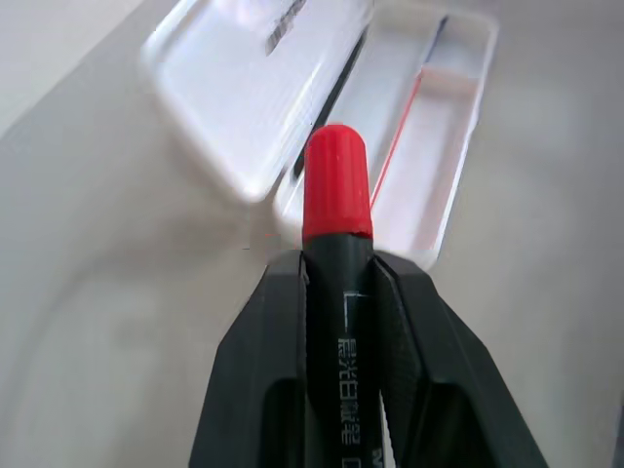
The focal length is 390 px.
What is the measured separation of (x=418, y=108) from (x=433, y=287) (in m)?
0.182

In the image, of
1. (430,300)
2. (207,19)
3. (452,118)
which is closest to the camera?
(430,300)

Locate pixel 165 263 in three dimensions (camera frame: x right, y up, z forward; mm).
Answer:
(-77, -15, 201)

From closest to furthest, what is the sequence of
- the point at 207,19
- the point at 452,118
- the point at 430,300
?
the point at 430,300 → the point at 207,19 → the point at 452,118

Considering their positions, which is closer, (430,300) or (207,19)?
(430,300)

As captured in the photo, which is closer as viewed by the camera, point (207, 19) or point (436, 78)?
point (207, 19)

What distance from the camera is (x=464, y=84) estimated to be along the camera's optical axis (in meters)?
0.235

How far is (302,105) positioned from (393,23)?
0.107 m

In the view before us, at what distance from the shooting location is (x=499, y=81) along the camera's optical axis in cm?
23.7

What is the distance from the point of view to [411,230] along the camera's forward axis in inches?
7.56

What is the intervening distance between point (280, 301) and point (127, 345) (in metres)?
0.142

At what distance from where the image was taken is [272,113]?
199 millimetres

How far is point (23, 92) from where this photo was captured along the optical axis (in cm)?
28.6

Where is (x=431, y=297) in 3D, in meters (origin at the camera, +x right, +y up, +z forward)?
(0.022, -0.012, 0.071)

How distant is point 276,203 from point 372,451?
0.148m

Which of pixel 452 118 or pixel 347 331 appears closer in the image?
pixel 347 331

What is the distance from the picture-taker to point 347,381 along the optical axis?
7.7cm

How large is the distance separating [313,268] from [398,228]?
0.362ft

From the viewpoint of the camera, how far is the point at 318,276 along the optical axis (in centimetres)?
8.9

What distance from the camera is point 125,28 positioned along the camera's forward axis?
0.308 m

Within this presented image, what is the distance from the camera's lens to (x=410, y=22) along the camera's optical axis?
26.5 centimetres

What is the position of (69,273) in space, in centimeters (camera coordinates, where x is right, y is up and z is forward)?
(-13.0, -2.1, 20.5)

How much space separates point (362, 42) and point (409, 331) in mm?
244
